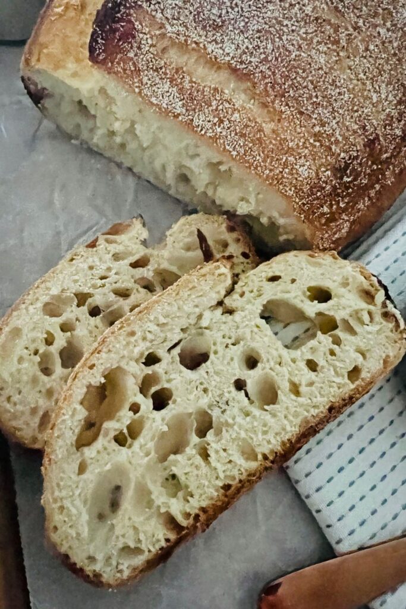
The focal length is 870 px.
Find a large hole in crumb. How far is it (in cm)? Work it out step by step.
Pixel: (102, 404)
Endpoints: (76, 449), (123, 369)
Apparent size = √((123 - 76)² + (449 - 369)²) = 93 px
Actual size ≈ 3.5 cm
Depth = focal length × actual size / apparent size = 870 × 3.5 / 93 = 32.7 cm
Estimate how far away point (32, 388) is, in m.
0.348
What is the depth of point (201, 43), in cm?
38.6
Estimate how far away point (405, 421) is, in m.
0.378
